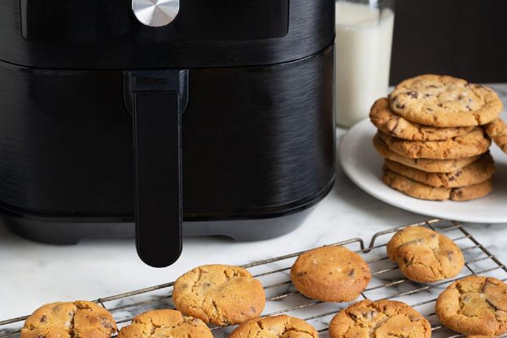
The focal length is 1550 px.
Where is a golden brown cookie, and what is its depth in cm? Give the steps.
Pixel: (440, 148)
Opposite edges: (386, 146), (489, 145)
Size in the image = √((489 − 386)² + (146 − 145)²) = 103 px
Real size ≈ 8.8 cm
Depth = focal length × real size / size in the image = 1550 × 8.8 / 103 = 132.4 cm
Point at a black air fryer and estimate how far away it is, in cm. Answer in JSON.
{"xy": [151, 8], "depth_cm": 118.4}
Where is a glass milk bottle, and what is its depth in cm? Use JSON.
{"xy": [363, 21], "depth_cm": 147.2}
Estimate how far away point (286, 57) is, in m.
1.222
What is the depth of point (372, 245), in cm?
132.2
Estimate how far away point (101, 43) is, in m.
1.201
